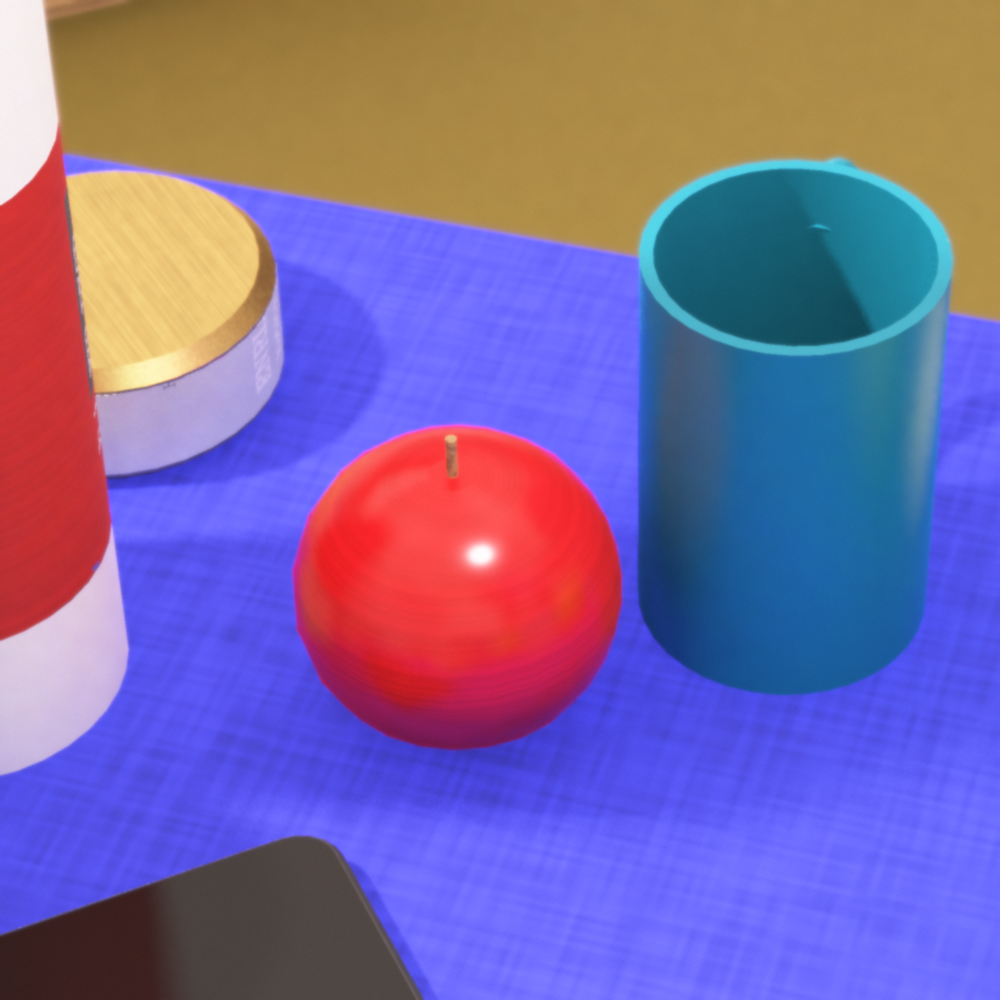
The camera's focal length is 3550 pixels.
Guess how far the surface at column 583, row 402 is from the lens. (Unit: inches) Tell me briefly. 34.5 inches.
Please report the distance between the lens and the mug at column 789, row 435. (Unit: inches) Tell me briefly. Approximately 29.4 inches.
The surface at column 837, row 407 — depth (inches)? Tell me briefly. Depth: 29.2 inches.
Is the surface at column 94, row 689 nearer to the camera than the surface at column 599, row 87, or the other way round? Answer in a sentence. That would be the surface at column 94, row 689.
What's the distance to the can at column 173, row 316 from the camera position (inches)? Answer in a sentence. It's about 33.4 inches away.
Compute the norm of the vector from the mug at column 789, row 435 to the can at column 173, row 316. (Unit: inches) Answer in a sentence. I get 6.9 inches.
Find out if the surface at column 70, row 625 is farther than 70 inches from the camera No.
From the camera, how far is the surface at column 57, row 906 (inches)? Tell me briefly. About 29.8 inches.
